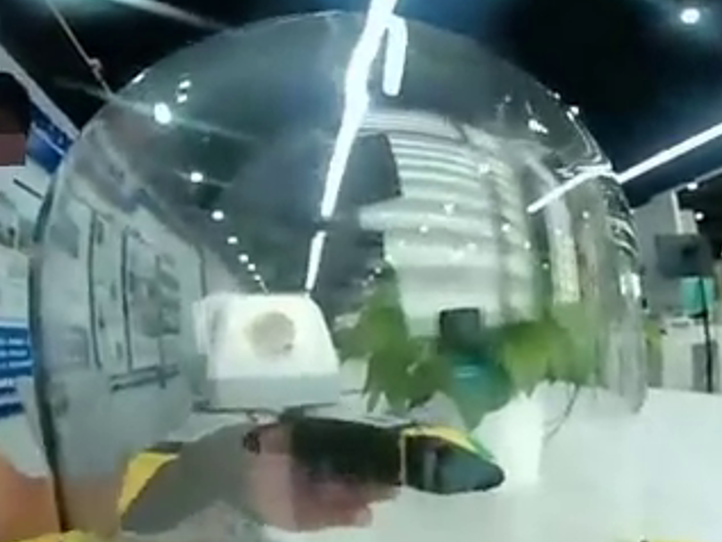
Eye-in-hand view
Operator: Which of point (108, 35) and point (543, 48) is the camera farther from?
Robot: Point (543, 48).
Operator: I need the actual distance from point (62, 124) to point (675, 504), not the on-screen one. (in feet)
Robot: Around 11.3 feet.
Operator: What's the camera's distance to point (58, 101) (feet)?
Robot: Around 8.3 feet.
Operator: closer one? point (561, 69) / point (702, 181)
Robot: Point (561, 69).
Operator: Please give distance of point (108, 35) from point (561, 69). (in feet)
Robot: Around 10.1 feet.
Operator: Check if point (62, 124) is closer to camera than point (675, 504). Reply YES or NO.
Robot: NO.
